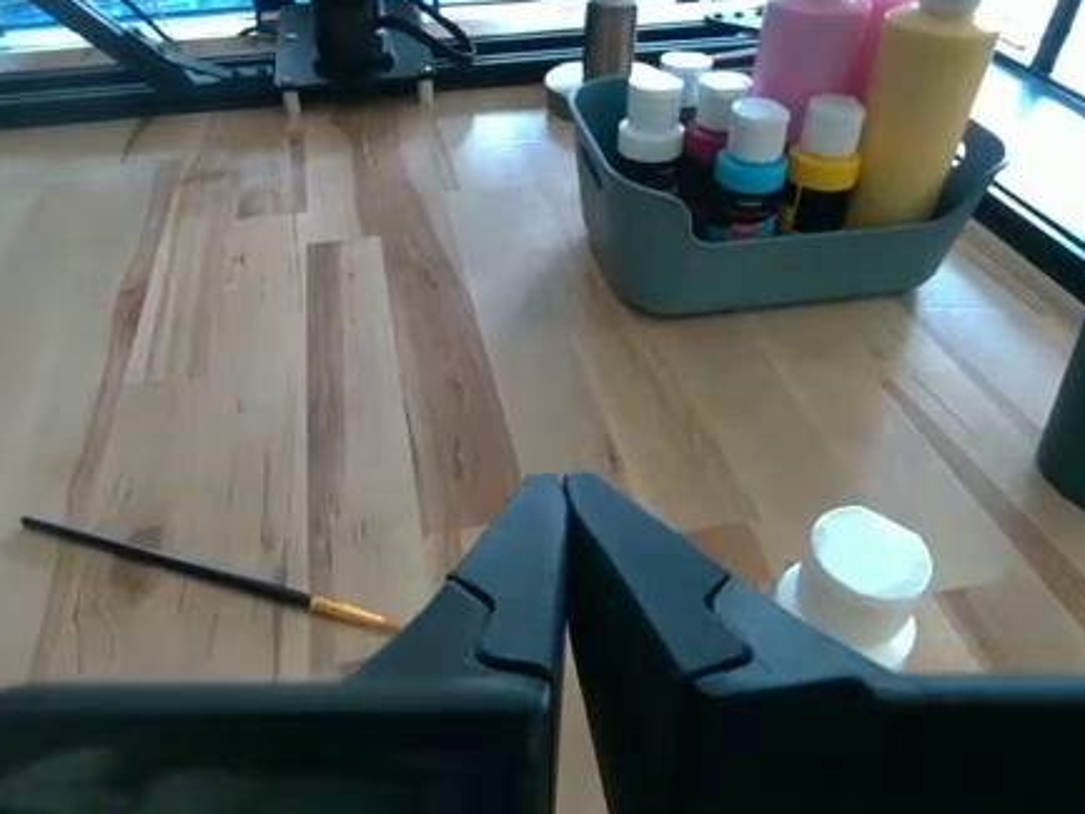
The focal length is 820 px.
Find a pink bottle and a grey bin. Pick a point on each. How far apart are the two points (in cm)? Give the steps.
Pink bottle: at (813, 33), depth ≈ 38.3 cm
Grey bin: at (677, 276), depth ≈ 39.8 cm
Offset in the image plane ≈ 12.9 cm
Depth offset = 39.8 - 38.3 = 1.5 cm
Distance = √(offset in the image plane² + depth offset²) = √(12.9² + 1.5²) = 13.0 cm
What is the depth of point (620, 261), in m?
0.415
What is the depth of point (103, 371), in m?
0.396
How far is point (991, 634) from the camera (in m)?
0.281
